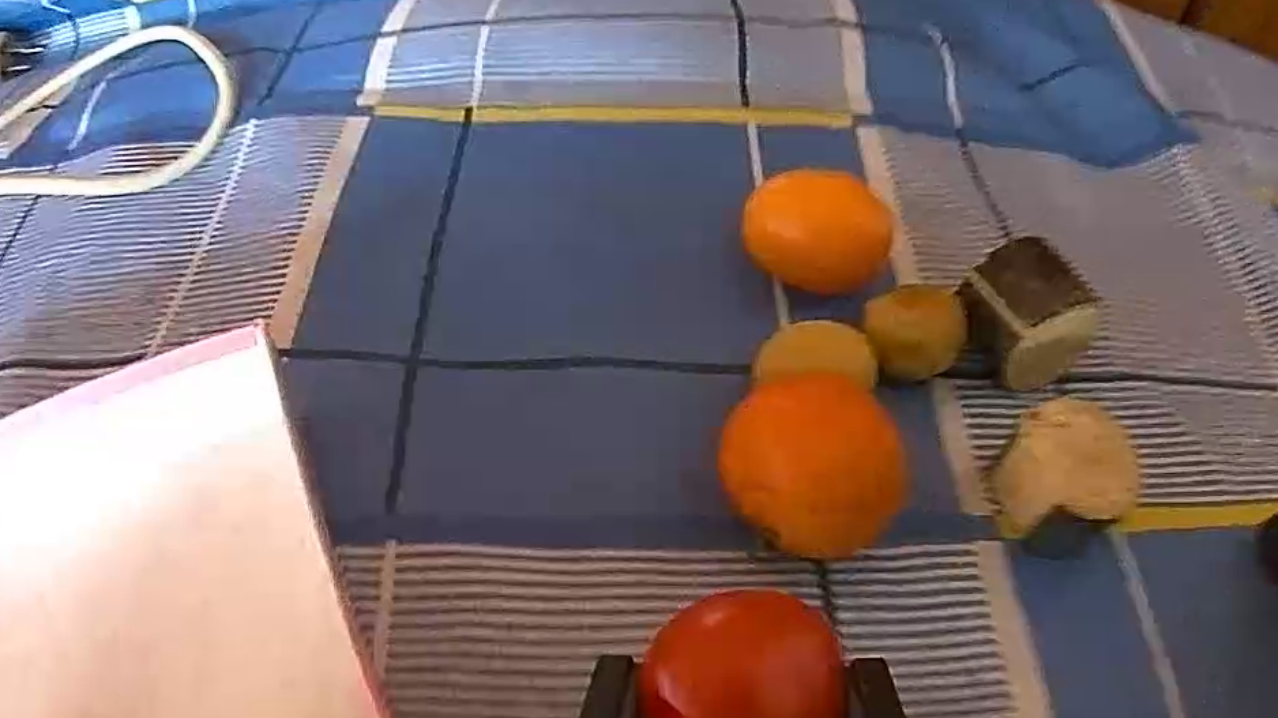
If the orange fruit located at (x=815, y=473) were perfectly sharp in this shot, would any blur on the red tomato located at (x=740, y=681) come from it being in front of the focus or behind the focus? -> In front of the focus.
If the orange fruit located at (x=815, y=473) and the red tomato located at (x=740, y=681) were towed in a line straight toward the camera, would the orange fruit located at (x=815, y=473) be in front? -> No.
